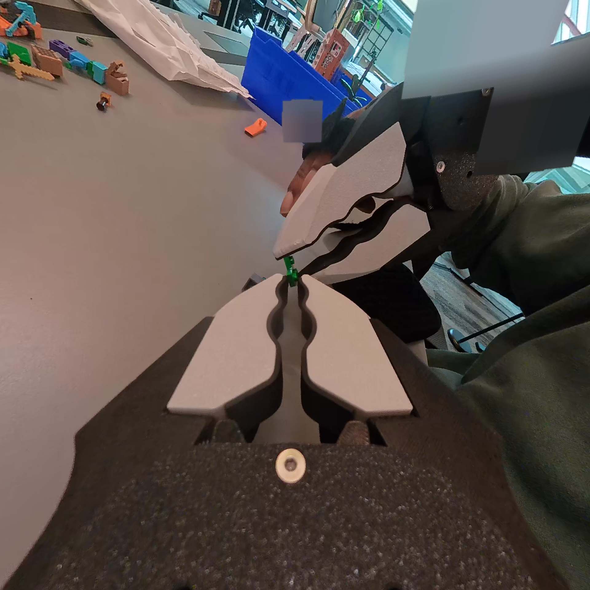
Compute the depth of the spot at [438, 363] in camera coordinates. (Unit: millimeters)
373
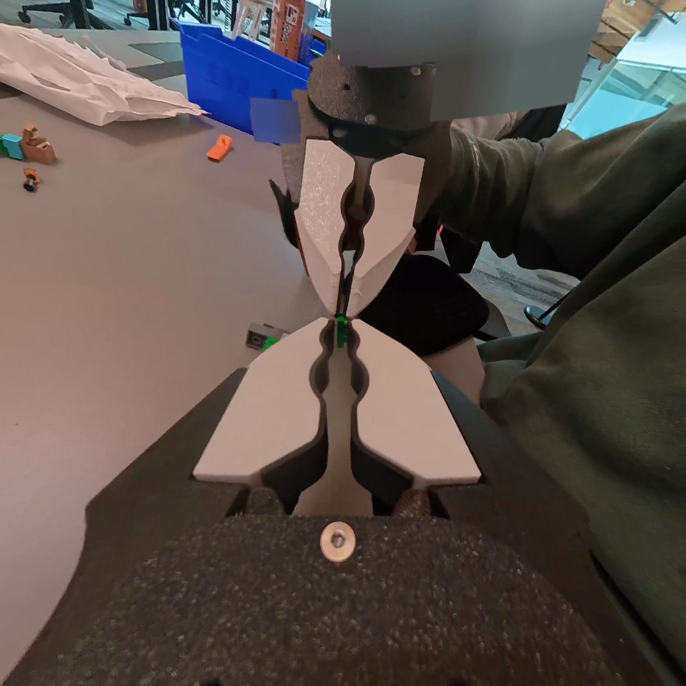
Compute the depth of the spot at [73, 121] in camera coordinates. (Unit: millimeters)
337
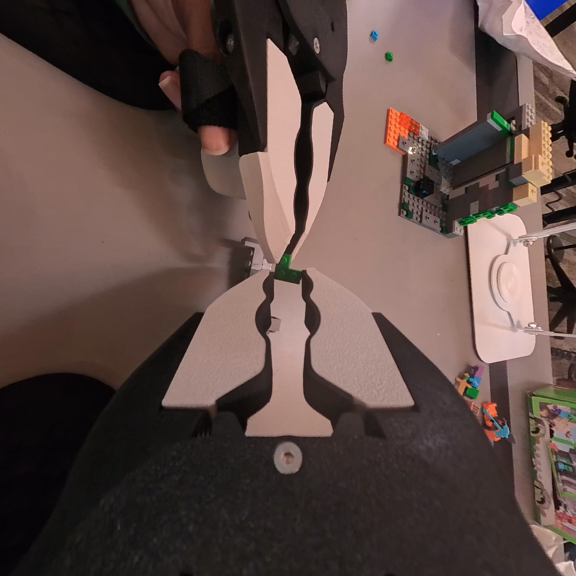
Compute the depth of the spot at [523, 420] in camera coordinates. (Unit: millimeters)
370
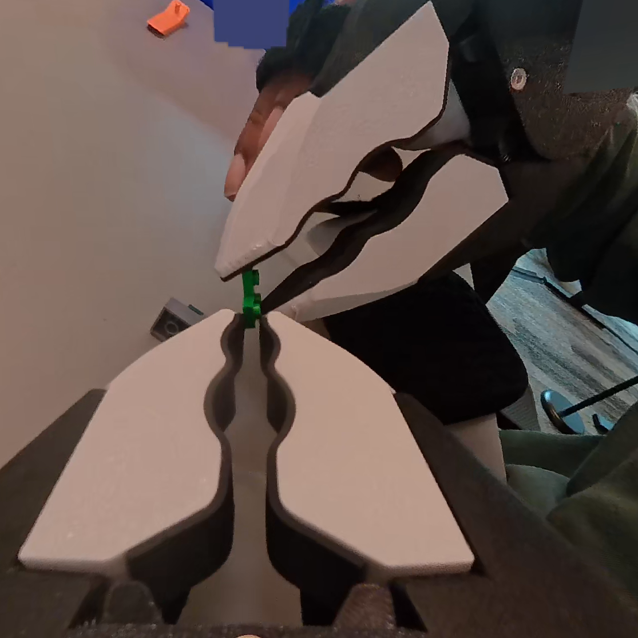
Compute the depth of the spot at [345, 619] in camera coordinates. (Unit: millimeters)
55
